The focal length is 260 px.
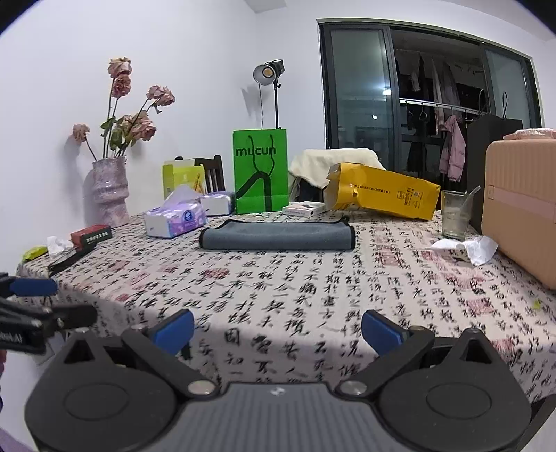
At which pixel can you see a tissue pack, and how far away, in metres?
[176, 219], 0.570 metres

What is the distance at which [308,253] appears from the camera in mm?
446

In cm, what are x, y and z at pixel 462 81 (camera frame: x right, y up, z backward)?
(261.1, 241.1, -238.9)

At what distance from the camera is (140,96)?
2.827 feet

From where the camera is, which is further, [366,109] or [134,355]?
[366,109]

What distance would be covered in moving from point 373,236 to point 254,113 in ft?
6.03

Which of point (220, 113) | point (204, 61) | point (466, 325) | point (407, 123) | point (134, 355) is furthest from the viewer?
point (407, 123)

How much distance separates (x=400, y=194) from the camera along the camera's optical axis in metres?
0.64

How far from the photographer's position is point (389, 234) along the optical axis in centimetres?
54.2

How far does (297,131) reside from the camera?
6.549 ft

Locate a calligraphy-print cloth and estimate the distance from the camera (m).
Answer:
(313, 296), 0.308 m

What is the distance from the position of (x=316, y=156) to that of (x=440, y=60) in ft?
9.20

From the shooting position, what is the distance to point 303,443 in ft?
0.13

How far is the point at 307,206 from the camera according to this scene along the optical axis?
2.492 feet

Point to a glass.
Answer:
(455, 214)

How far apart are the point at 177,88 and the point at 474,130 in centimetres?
132.9

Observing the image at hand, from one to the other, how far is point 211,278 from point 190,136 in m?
1.19

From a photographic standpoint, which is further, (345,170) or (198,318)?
(345,170)

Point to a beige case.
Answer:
(521,205)

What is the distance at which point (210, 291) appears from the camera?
328mm

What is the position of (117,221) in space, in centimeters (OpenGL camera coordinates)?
(-54.4, 9.7, -74.5)

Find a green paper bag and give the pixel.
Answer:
(261,170)
